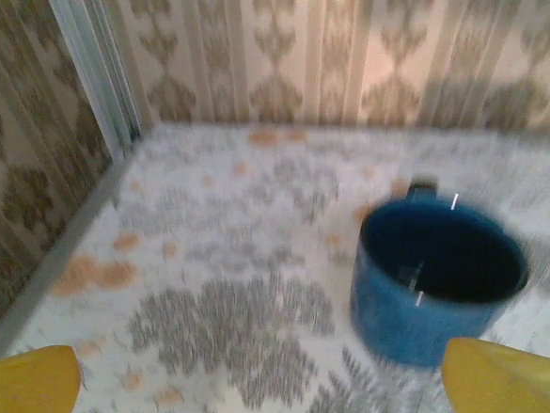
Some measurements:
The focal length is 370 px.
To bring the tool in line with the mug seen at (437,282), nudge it right.
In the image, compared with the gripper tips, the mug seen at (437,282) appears higher.
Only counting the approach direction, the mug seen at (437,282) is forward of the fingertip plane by 14.6 centimetres.
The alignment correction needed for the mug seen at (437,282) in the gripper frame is 12.9 centimetres to the right and 7.7 centimetres down.
